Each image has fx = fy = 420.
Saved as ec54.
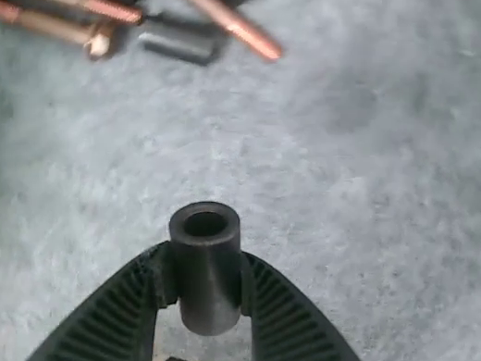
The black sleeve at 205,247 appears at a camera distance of 11.2 cm.
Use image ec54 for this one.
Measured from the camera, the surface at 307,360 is 8.6 cm away.
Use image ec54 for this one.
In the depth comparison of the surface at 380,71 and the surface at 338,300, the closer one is the surface at 380,71.
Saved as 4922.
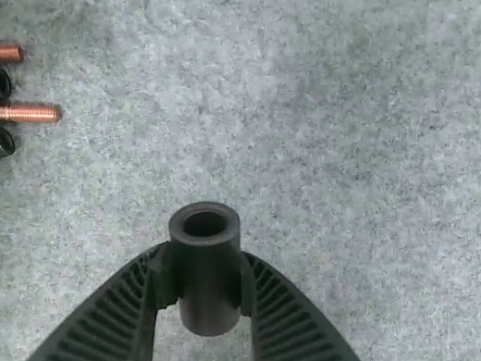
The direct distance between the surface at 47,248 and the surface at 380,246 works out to 21.2 cm.
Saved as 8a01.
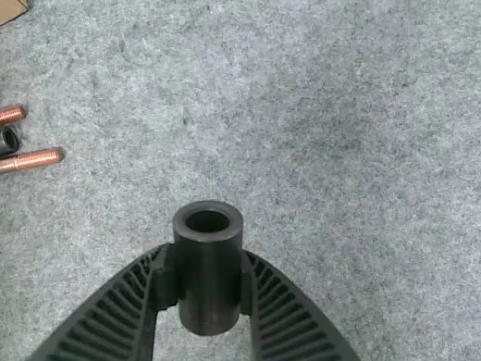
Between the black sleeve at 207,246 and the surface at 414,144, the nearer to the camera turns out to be the black sleeve at 207,246.
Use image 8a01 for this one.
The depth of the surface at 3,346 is 26.4 cm.
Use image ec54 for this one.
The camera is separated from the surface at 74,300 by 25.4 cm.
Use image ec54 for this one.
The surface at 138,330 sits 9.4 cm from the camera.
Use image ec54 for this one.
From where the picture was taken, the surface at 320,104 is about 22.7 cm away.
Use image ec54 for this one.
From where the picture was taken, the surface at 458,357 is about 27.1 cm away.
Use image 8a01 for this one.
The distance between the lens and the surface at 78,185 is 27.8 cm.
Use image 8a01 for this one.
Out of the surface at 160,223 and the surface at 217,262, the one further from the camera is the surface at 160,223.
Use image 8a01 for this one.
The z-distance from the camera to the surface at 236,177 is 27.2 cm.
